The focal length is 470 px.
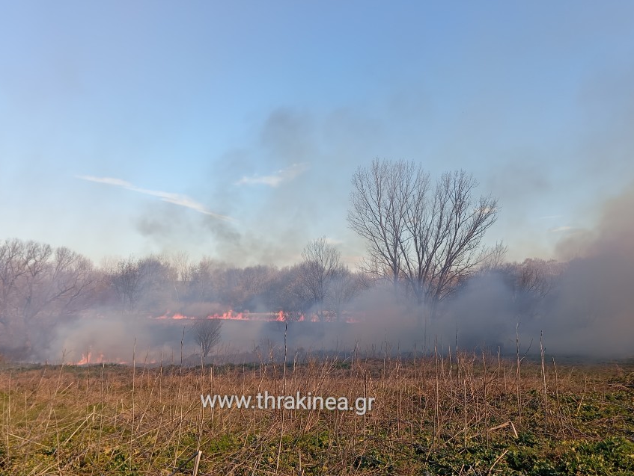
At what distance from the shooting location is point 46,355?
127 feet

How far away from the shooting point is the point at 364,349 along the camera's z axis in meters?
34.9

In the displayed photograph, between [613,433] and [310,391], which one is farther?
[310,391]

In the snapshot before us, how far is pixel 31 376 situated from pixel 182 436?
14.7 m

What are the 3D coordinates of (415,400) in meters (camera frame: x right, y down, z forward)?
(2.80, 4.66, 13.10)

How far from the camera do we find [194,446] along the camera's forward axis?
8.76 m

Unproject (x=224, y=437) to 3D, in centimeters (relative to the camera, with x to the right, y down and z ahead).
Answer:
(-189, 411, 952)

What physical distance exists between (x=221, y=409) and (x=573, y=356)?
2595 centimetres

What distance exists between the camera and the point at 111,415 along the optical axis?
10926 millimetres

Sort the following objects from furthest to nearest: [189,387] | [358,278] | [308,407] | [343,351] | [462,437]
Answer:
[358,278] > [343,351] > [189,387] > [308,407] > [462,437]

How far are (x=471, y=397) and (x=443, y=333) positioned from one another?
24.4 m

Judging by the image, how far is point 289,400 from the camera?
11313 mm

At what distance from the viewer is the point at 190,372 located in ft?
56.8

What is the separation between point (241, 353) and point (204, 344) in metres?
4.53

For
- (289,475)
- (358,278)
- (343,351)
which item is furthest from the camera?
(358,278)

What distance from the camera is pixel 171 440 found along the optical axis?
8.43 metres

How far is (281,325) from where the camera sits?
4590 cm

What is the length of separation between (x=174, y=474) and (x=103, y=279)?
154 feet

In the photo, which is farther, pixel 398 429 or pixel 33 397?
pixel 33 397

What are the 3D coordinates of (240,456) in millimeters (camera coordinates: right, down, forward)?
(-1276, 3680, 7783)

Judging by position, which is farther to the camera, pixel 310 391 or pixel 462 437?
pixel 310 391

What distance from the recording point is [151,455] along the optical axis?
26.0 ft

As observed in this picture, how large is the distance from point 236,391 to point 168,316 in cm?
3730
